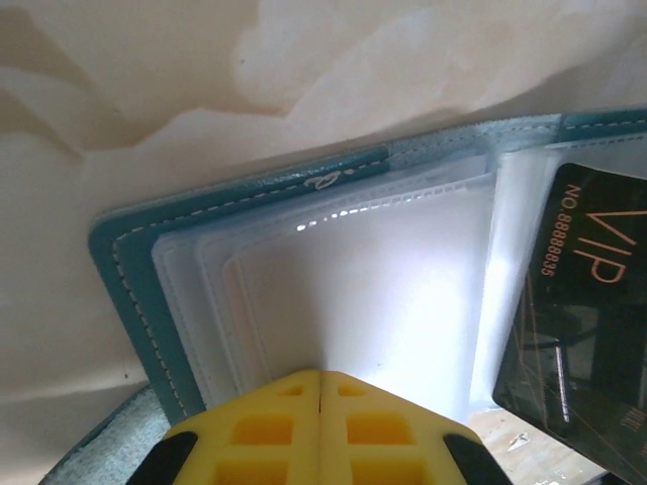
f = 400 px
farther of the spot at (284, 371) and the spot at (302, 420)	the spot at (284, 371)
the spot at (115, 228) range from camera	6.8 cm
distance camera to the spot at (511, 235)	9.8 cm
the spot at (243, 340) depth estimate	8.2 cm
